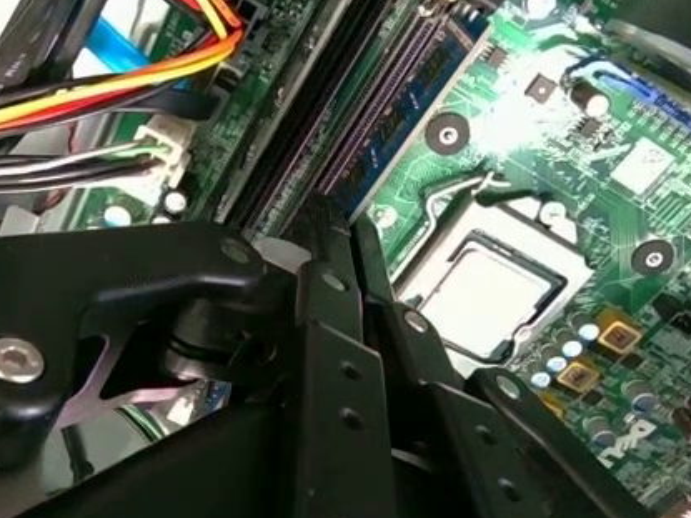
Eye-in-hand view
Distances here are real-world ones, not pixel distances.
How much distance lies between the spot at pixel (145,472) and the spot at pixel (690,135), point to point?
17.2 cm

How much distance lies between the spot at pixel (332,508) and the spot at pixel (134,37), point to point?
14.6 cm

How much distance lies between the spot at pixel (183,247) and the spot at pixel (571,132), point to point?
12.0 cm

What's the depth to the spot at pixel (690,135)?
18.7 cm

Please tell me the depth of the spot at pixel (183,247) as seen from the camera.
11.1 cm

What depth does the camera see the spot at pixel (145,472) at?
7.2 cm

